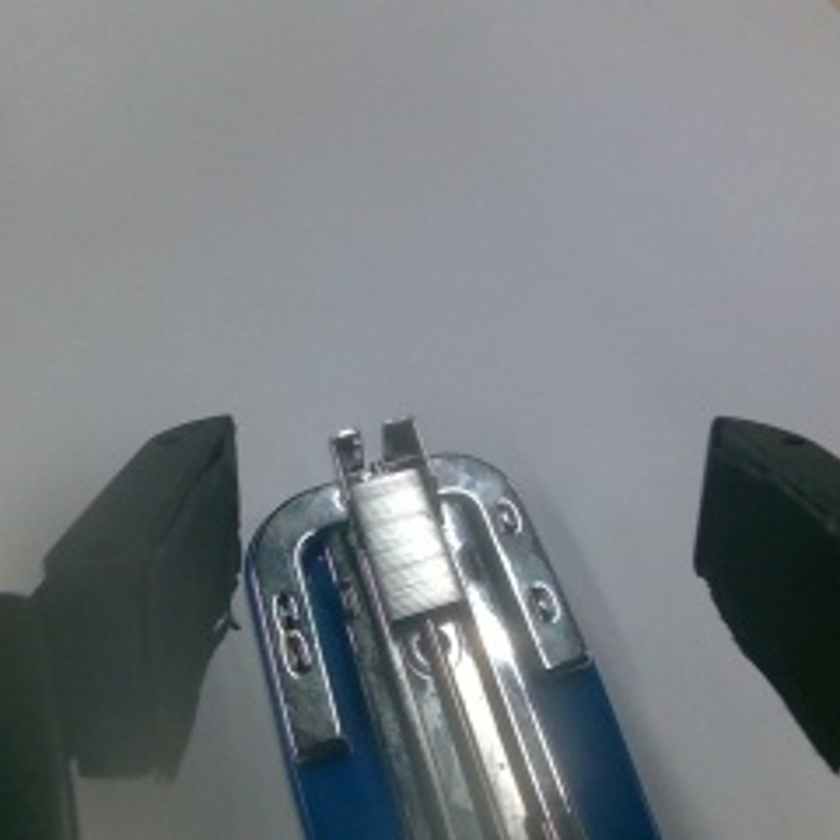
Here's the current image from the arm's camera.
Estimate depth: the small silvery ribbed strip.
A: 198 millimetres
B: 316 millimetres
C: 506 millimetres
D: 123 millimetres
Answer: D
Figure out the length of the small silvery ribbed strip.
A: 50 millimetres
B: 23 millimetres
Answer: B
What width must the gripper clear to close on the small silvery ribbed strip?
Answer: 12 millimetres.
